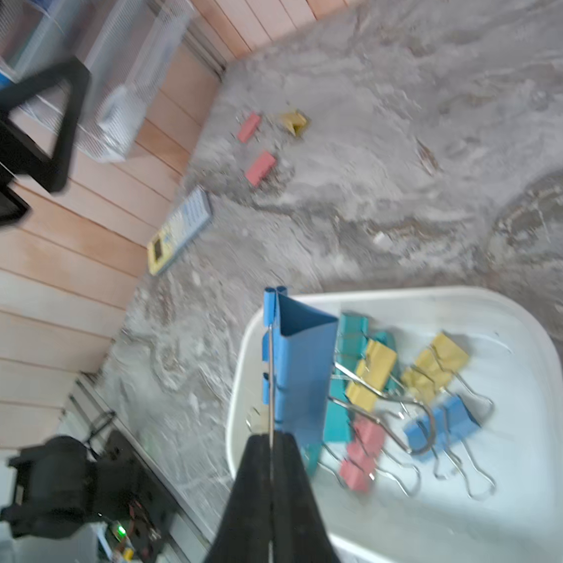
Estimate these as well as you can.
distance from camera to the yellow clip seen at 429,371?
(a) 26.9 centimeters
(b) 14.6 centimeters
(a) 26.9 centimeters

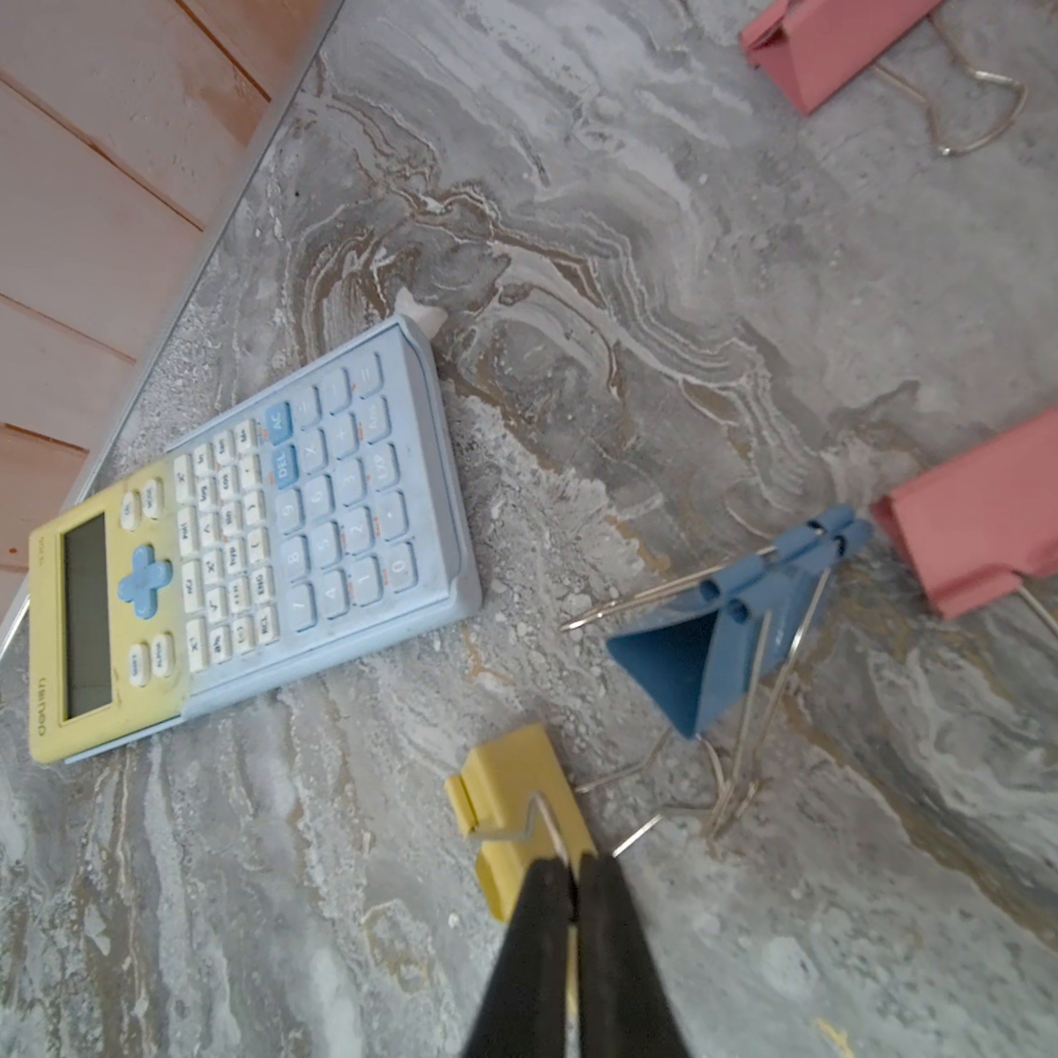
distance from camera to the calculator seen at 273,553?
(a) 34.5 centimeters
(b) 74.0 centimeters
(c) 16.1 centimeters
(c) 16.1 centimeters

